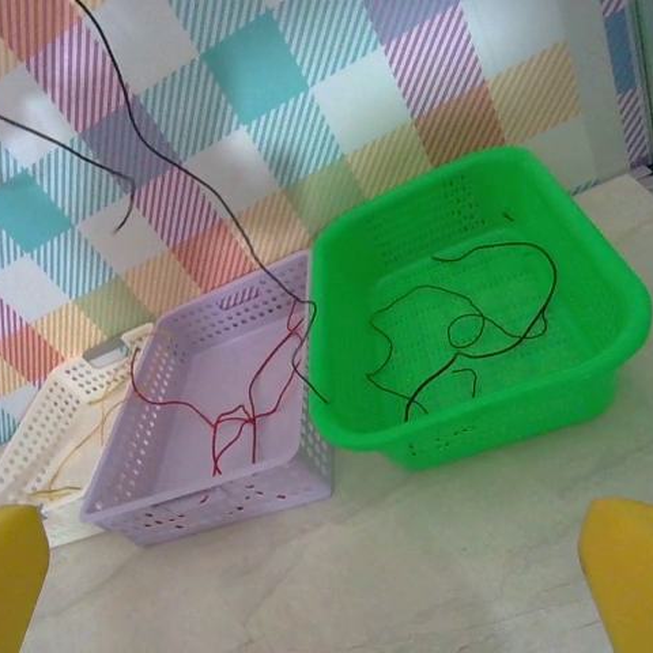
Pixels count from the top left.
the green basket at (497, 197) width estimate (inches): 10.5
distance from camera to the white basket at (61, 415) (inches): 32.1
